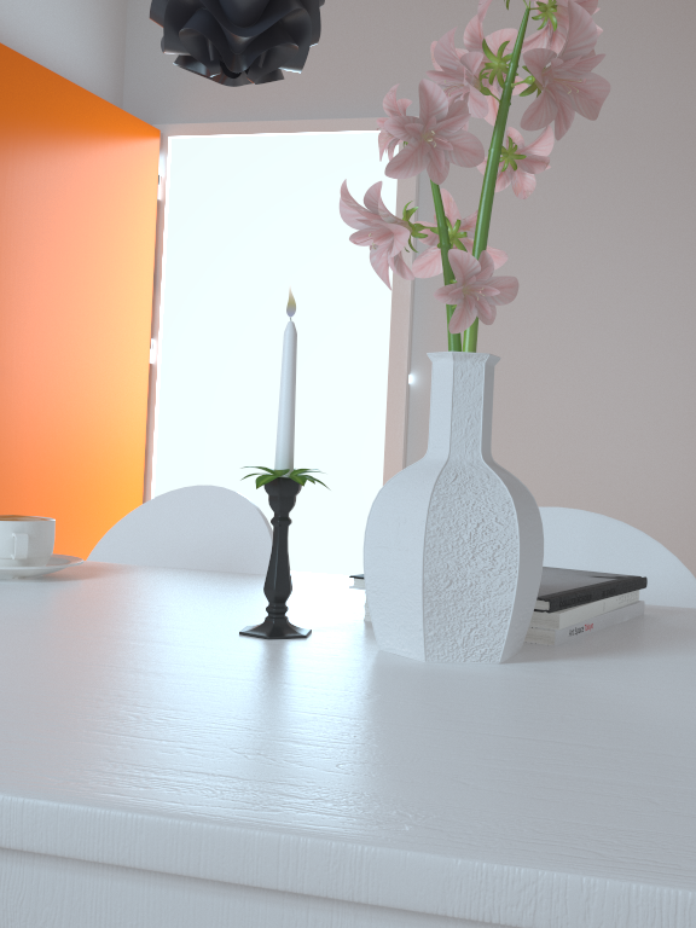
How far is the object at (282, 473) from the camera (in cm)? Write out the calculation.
Endpoints: (294, 305), (276, 640)
True size ≈ 28.5 cm
Size in pixels = sqrt((294 - 276)^2 + (640 - 305)^2) = 335 px
Focal length ≈ 1070 px
Distance = focal length * true size / size in pixels = 1070 * 28.5 / 335 = 91.0 cm
